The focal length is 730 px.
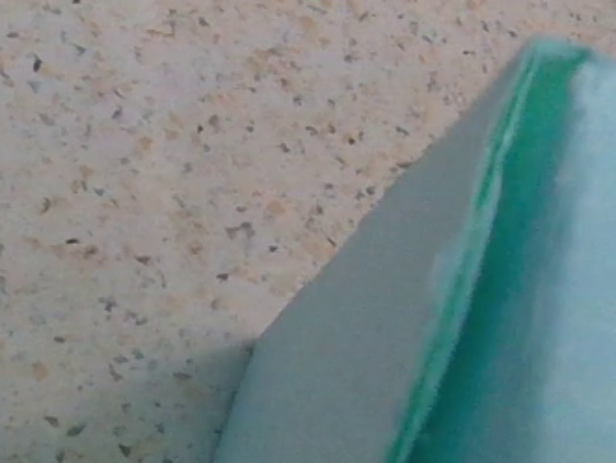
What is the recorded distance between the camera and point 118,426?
126mm

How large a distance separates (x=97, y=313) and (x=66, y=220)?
1.9 cm

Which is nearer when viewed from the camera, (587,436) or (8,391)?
(587,436)

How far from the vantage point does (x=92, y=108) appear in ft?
0.480

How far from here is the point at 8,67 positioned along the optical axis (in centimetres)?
14.2

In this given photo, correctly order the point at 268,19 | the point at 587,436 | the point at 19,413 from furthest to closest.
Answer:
the point at 268,19 > the point at 19,413 > the point at 587,436

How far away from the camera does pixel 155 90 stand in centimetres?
15.4

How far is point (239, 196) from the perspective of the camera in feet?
0.504

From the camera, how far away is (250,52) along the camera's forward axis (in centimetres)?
16.8

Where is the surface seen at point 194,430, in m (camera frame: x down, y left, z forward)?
(0.037, 0.021, 0.132)

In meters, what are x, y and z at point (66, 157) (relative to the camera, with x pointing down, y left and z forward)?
(-0.015, 0.047, 0.140)

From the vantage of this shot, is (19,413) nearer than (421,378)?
No

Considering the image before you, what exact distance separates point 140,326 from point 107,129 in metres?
0.041

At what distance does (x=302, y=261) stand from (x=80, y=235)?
0.152 feet

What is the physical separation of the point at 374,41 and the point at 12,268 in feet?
0.342

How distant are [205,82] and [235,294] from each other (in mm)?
48

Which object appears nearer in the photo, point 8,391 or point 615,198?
point 615,198

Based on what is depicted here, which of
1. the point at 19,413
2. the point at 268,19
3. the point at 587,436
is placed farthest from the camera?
the point at 268,19

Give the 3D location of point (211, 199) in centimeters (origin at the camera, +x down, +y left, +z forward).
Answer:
(-0.6, 2.0, 15.0)

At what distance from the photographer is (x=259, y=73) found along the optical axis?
16.7cm

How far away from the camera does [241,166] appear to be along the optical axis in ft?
0.512

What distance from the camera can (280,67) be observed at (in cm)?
17.0
